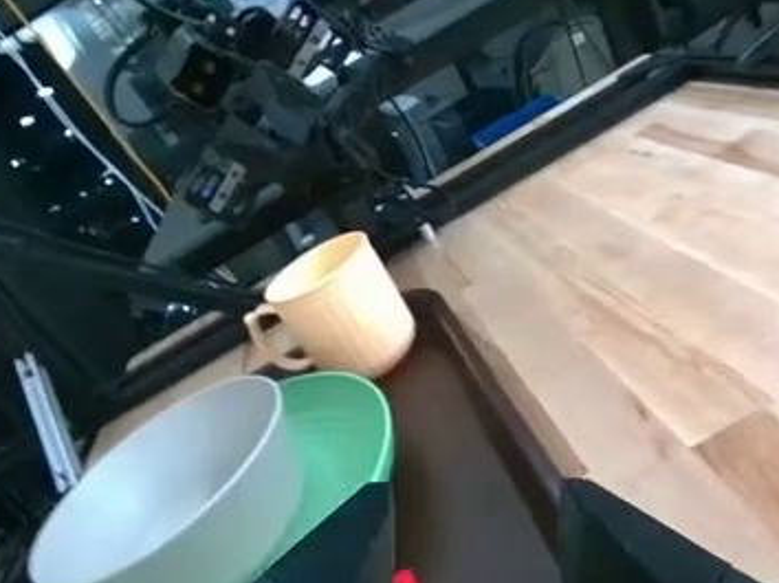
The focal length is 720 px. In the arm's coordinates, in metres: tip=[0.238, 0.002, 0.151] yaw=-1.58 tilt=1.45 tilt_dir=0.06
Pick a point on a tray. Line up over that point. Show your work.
Tray: pixel (472, 465)
Where the gripper would land: below the image
Offset right in the image: about -0.058 m
Offset up in the image: about 0.235 m
Image right, in the arm's axes = (cos(yaw), sin(yaw)) = (cos(-1.58), sin(-1.58)) = (-0.009, -1.000)
Image up, in the arm's axes = (-sin(yaw), cos(yaw)) = (1.000, -0.009)
Move = offset right * image right + offset up * image up = -0.058 * (-0.009, -1.000) + 0.235 * (1.000, -0.009) = (0.236, 0.056) m
Goal = tip + move = (0.238, 0.002) + (0.236, 0.056) = (0.474, 0.058) m
Length of the move = sqrt(0.236^2 + 0.056^2) = 0.243 m
Lined up already (within 0.02 m)? 0.243 >= 0.02, so no
